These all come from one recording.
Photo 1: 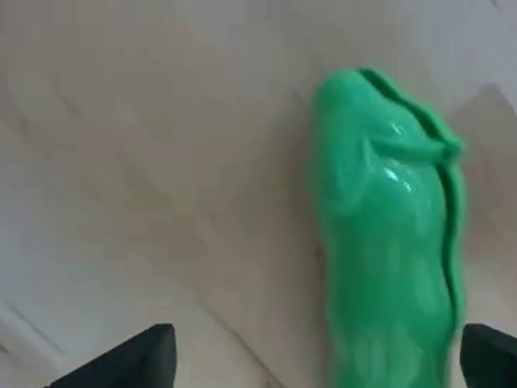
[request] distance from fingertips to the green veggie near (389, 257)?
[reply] Approx. 26 millimetres
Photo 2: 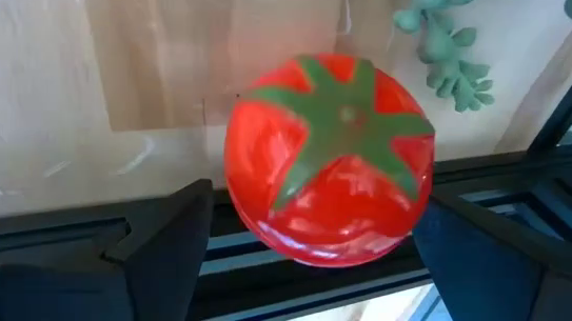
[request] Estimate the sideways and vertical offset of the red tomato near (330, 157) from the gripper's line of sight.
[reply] 1 millimetre right; 25 millimetres up
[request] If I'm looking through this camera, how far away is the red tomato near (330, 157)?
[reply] Approx. 74 millimetres
